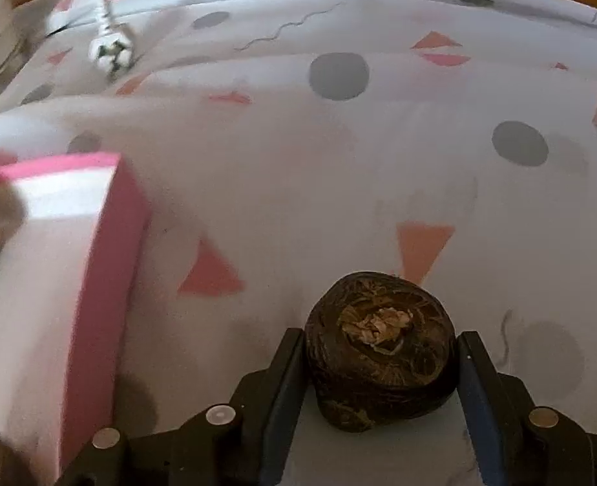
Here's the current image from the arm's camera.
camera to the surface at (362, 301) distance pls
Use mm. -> approximately 108 mm
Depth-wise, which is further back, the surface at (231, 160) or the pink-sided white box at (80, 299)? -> the surface at (231, 160)
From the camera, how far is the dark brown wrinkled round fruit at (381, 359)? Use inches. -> approximately 3.9 in
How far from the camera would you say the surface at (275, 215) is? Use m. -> approximately 0.155 m
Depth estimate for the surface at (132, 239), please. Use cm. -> approximately 14.3 cm
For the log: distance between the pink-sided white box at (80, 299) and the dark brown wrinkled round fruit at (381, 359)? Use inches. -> approximately 3.5 in
